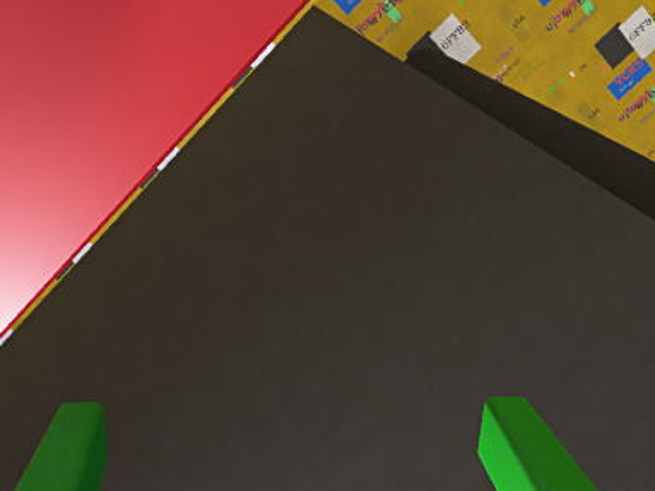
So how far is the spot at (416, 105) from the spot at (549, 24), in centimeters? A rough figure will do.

73 centimeters

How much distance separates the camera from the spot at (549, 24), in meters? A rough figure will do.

1.21 meters

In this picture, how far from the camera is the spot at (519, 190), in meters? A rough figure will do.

0.43 meters

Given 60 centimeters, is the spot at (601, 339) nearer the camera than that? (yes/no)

Yes

